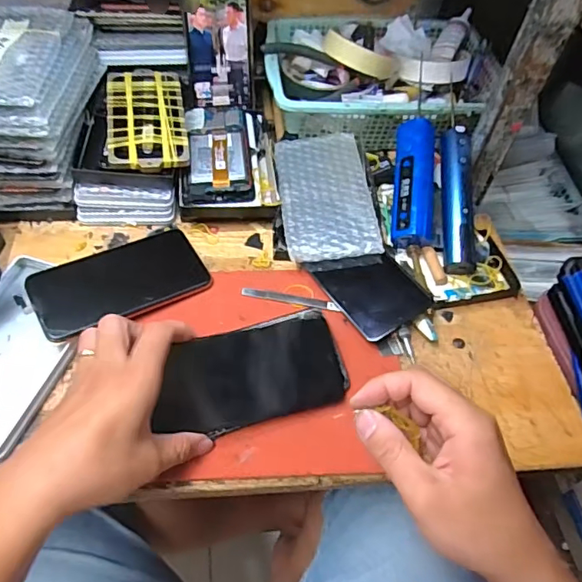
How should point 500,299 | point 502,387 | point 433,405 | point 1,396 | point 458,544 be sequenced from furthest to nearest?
point 500,299, point 502,387, point 1,396, point 433,405, point 458,544

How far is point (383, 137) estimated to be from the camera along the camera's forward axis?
600 millimetres

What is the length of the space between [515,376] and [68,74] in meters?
0.500

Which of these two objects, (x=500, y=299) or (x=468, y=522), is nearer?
(x=468, y=522)

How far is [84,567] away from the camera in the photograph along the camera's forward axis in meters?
0.473

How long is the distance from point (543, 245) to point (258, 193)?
15.56 inches

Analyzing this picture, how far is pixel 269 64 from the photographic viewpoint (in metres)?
0.587

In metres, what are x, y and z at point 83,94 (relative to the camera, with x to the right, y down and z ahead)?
(-0.212, -0.199, 0.512)

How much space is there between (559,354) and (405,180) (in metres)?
0.229

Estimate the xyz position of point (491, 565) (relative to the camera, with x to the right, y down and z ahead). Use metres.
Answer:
(0.108, 0.149, 0.273)

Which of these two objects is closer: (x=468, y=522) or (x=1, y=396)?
(x=468, y=522)

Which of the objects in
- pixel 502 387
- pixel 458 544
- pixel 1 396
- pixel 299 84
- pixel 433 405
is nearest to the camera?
pixel 458 544

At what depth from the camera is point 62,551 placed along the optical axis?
47.3 centimetres

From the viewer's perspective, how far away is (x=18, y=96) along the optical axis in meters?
0.420

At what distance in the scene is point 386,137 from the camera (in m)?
0.599

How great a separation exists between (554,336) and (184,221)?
391 millimetres

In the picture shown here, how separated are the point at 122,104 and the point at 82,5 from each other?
0.374 feet

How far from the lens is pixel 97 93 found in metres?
0.534

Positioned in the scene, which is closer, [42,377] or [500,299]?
[42,377]

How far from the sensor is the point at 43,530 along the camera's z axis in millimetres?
261

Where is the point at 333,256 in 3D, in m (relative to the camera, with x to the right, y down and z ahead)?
(0.039, -0.031, 0.477)

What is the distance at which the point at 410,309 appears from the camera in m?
0.458

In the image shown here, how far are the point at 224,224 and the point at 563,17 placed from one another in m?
0.335
